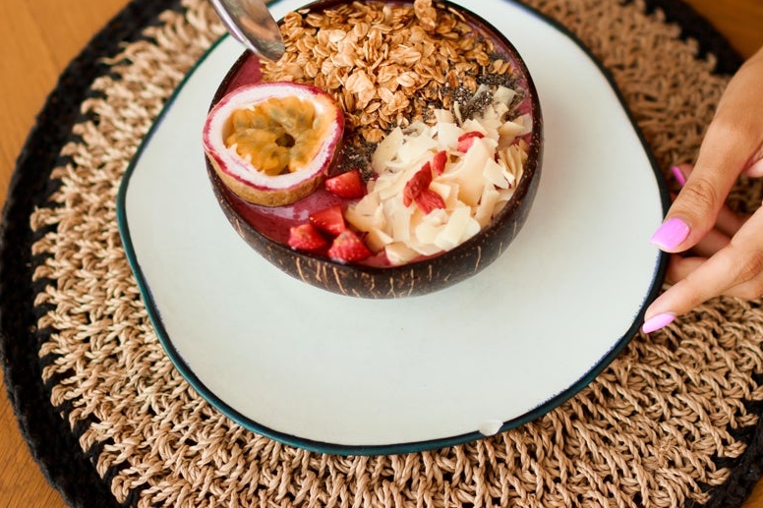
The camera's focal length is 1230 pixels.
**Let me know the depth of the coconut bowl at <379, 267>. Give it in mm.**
448

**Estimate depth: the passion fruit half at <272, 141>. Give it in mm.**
478

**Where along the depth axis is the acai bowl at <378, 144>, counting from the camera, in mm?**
485

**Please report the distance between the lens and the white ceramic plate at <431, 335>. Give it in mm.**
487

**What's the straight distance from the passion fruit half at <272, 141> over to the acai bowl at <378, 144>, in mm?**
42

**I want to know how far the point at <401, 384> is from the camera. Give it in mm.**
477

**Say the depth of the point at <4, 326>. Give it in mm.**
504

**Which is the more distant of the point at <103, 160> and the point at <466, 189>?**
point at <103, 160>

